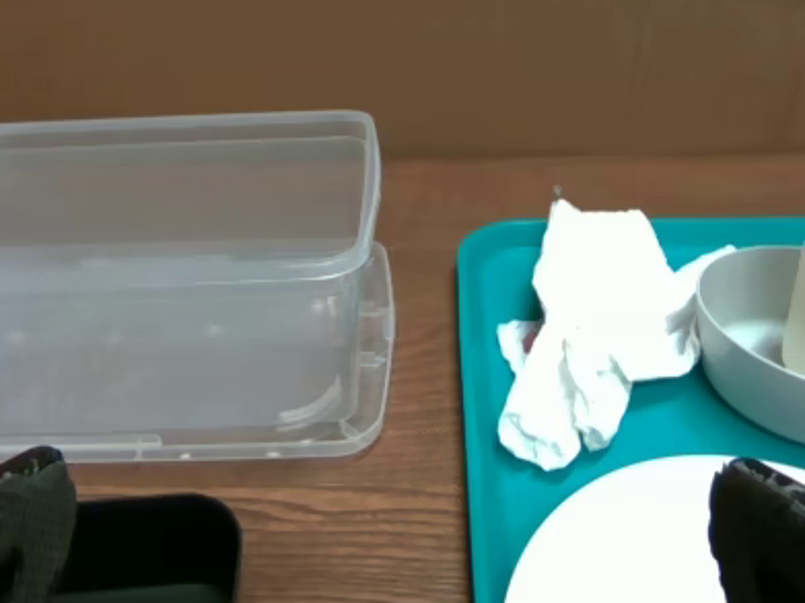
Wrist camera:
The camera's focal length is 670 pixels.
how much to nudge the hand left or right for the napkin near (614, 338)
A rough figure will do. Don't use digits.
Right: eleven centimetres
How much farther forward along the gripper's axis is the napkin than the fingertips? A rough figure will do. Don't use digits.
Twenty centimetres
